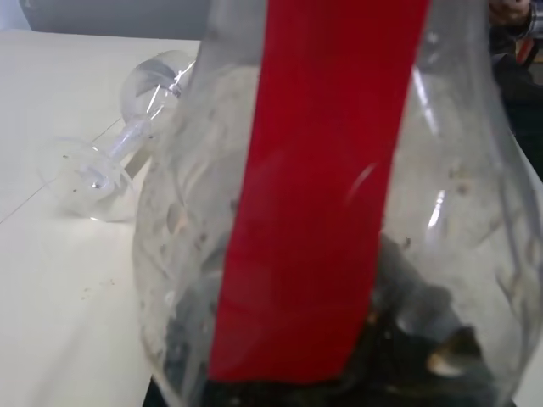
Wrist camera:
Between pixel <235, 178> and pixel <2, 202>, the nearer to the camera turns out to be pixel <235, 178>.
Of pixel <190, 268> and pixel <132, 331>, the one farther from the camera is pixel <132, 331>.
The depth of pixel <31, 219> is 253 mm.
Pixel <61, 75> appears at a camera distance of 472 mm.
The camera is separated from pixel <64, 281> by 211 mm.
